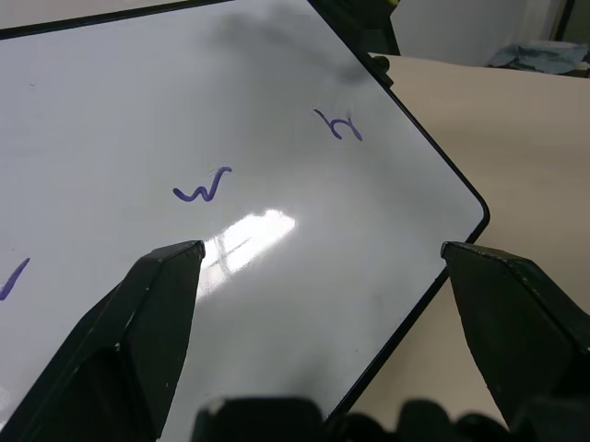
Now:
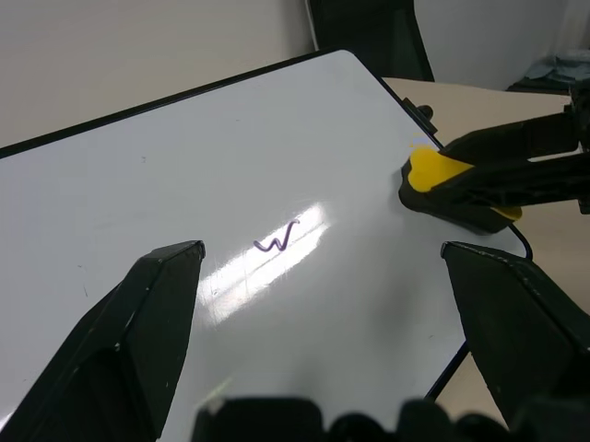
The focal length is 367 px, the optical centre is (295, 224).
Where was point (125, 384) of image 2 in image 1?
on the gripper
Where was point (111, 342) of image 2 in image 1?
on the gripper
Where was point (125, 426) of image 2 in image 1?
on the gripper
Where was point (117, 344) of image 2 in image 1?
on the gripper
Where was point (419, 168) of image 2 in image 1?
moved
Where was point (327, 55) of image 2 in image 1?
out of view
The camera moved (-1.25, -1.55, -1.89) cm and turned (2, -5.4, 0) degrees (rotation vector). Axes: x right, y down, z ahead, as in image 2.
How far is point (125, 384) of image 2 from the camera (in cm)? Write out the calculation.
Same point in image 1: it moves with the camera, so can't triangulate
Depth by eye ≈ 6.1 cm
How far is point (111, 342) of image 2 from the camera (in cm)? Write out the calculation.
Same point in image 1: it moves with the camera, so can't triangulate
Depth by eye ≈ 5.9 cm
